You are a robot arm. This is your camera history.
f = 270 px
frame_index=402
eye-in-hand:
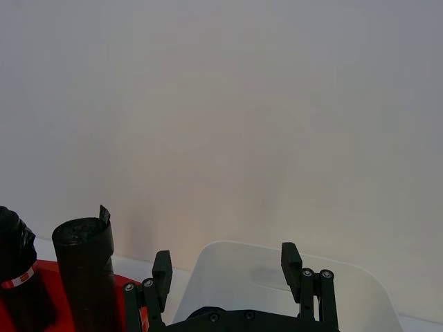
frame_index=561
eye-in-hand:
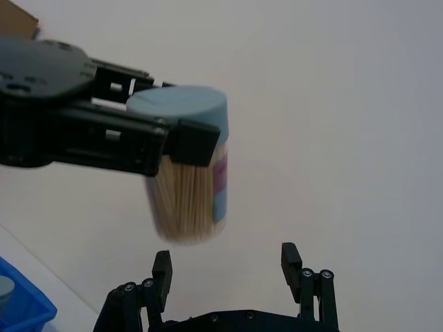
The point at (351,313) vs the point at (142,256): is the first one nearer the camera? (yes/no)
Yes.

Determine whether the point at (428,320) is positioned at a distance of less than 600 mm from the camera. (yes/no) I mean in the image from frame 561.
Yes.

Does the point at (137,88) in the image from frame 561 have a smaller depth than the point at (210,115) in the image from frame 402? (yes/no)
Yes.

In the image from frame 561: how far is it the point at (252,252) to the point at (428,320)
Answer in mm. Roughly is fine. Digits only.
229

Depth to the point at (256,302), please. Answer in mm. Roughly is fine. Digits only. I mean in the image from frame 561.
409

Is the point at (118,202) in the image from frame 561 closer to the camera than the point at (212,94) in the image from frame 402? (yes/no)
No.

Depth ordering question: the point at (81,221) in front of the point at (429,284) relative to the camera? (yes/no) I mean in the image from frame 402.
Yes.

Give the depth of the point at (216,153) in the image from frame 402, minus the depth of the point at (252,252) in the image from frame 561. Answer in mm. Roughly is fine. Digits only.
-98

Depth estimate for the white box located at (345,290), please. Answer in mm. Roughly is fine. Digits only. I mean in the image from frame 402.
303

